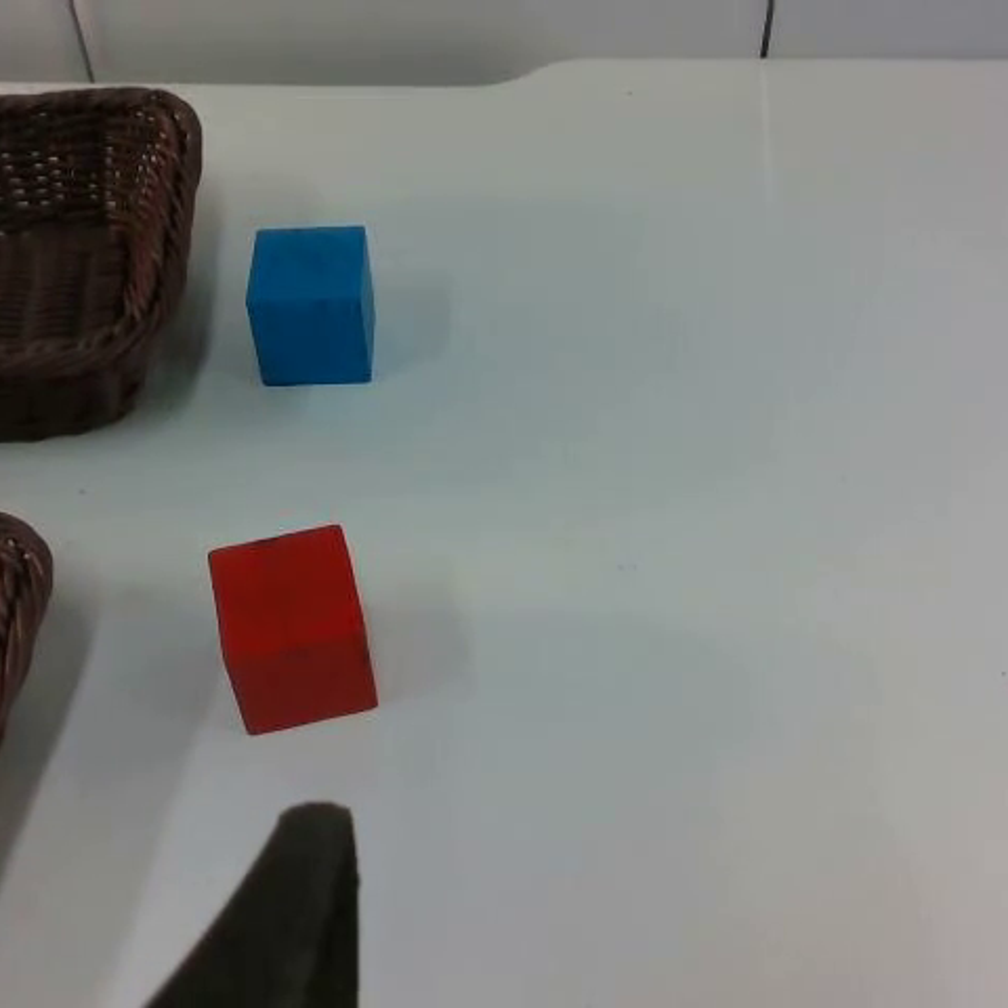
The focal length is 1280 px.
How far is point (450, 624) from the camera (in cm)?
48.2
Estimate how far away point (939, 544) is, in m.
0.492
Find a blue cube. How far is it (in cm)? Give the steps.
Position in the image: (309, 295)
Opposite edges: (307, 230), (312, 383)
Apparent size = √((312 − 307)² + (383 − 230)²) = 153 px
Physical size ≈ 6.6 cm
Depth = focal length × physical size / apparent size = 1280 × 6.6 / 153 = 55.2 cm
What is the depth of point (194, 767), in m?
0.448
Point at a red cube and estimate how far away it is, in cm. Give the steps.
Position in the image: (284, 593)
Opposite edges: (272, 537), (311, 720)
Apparent size = √((311 − 272)² + (720 − 537)²) = 187 px
Physical size ≈ 6.6 cm
Depth = focal length × physical size / apparent size = 1280 × 6.6 / 187 = 45.2 cm
